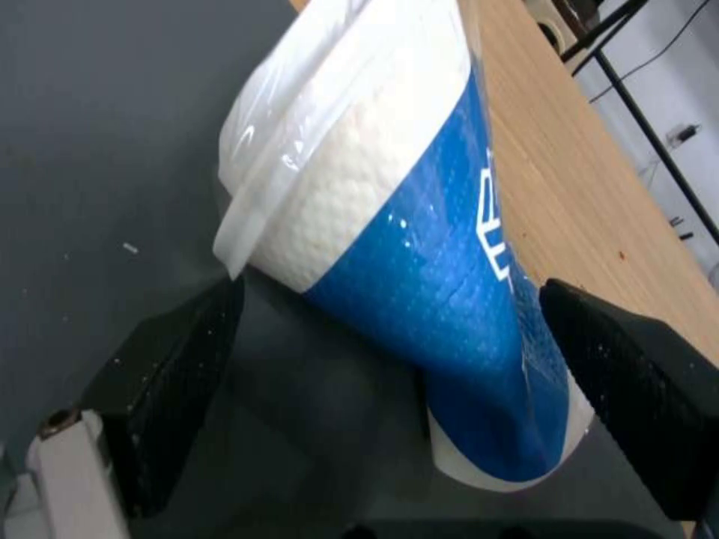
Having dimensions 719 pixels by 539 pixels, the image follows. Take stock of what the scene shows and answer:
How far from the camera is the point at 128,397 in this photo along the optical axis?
6.8cm

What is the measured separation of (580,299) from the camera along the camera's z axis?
0.102m

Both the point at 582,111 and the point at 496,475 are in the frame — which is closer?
the point at 496,475

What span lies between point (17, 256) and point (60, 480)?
63 millimetres

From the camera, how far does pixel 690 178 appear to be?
76.60 inches

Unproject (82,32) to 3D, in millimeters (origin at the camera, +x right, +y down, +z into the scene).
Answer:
(-92, -60, 120)

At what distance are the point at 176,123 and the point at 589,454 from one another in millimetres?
220

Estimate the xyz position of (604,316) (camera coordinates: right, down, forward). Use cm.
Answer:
(6.5, 0.9, 9.4)

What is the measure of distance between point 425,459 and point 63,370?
0.382 feet

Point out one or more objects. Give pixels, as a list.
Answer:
- blue-and-white cup (419,284)

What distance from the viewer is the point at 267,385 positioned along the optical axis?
118 mm

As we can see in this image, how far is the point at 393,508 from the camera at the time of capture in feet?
0.410

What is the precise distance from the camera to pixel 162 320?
0.089 metres

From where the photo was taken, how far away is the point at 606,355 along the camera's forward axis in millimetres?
92

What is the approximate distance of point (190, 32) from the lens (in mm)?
141

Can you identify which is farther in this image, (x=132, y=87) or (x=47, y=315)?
(x=132, y=87)

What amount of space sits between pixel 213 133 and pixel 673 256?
402 mm

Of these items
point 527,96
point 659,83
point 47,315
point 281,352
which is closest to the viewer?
point 47,315
